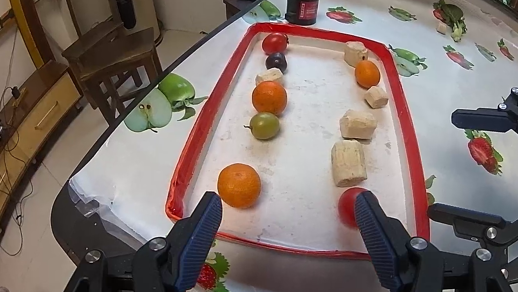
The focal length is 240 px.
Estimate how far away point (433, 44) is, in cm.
42.3
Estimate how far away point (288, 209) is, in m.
0.192
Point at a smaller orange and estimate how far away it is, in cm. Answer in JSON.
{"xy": [366, 72], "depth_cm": 28.1}
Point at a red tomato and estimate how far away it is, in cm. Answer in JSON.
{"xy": [346, 201], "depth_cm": 17.5}
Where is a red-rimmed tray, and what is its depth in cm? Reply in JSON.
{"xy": [294, 214], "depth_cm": 19.0}
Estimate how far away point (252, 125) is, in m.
0.222
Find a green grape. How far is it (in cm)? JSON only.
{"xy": [263, 125], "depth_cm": 22.1}
